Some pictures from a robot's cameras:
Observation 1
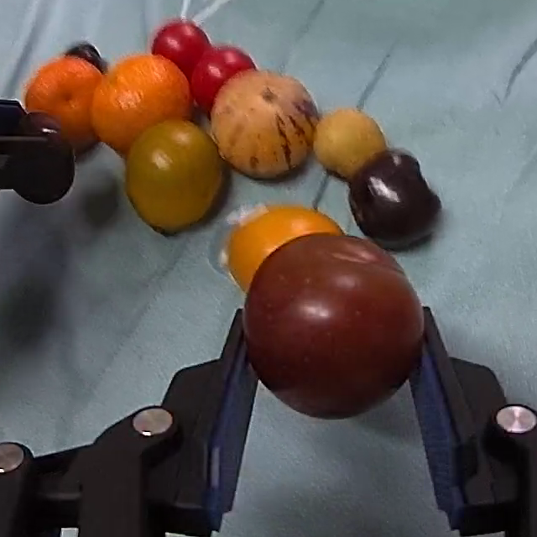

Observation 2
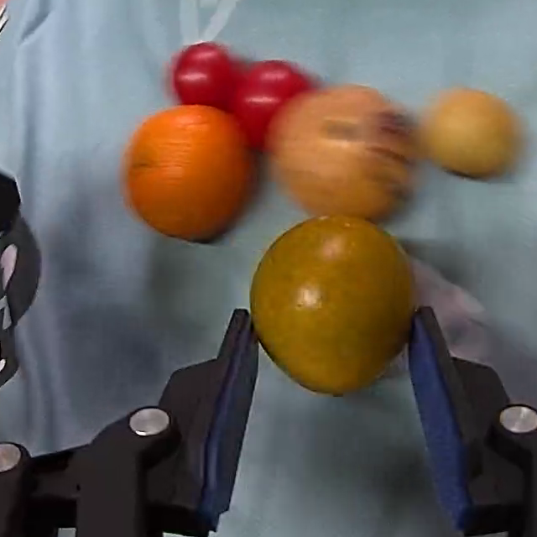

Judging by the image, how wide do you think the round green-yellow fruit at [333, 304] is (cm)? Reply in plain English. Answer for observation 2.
I'd estimate 3.8 cm.
